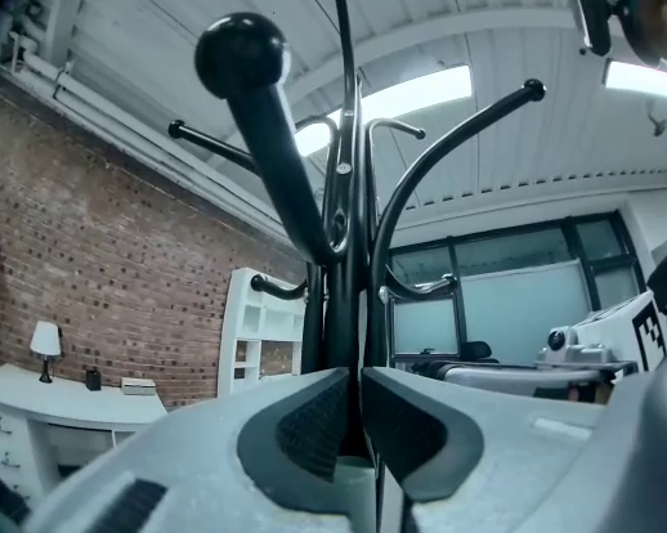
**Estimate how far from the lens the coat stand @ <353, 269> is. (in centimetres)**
12.2

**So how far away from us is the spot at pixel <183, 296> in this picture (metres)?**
1.545

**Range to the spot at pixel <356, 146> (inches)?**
6.6

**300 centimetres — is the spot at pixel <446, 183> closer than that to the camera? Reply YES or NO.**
YES.

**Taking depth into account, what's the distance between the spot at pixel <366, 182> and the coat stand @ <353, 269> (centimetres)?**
8.7

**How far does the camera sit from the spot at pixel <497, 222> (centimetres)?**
196.7

